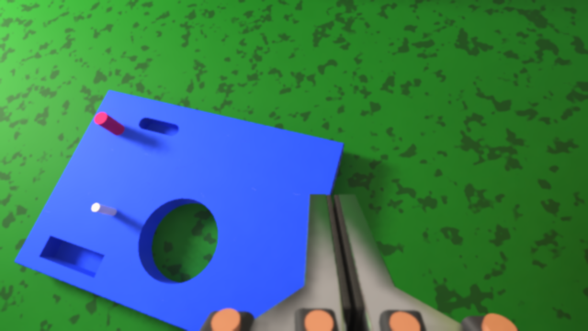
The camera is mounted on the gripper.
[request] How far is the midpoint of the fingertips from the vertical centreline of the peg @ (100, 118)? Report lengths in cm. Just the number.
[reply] 15
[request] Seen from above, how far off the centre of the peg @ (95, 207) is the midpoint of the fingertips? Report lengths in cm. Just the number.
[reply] 13
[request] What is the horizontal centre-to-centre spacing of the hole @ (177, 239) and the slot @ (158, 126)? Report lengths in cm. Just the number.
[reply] 7
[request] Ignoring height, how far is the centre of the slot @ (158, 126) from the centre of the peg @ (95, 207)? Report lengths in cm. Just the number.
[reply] 6
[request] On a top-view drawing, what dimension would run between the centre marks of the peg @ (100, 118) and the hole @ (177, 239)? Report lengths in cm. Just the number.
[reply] 8
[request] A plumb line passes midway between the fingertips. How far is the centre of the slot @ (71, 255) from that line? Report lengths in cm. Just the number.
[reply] 14
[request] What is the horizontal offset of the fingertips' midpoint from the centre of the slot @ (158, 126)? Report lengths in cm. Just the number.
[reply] 13
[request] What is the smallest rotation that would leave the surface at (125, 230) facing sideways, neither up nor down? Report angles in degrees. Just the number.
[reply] 90
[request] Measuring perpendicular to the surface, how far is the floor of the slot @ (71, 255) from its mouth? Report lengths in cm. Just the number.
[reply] 1
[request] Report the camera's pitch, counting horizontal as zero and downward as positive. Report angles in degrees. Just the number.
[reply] 70
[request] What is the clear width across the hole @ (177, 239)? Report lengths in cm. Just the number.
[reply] 5
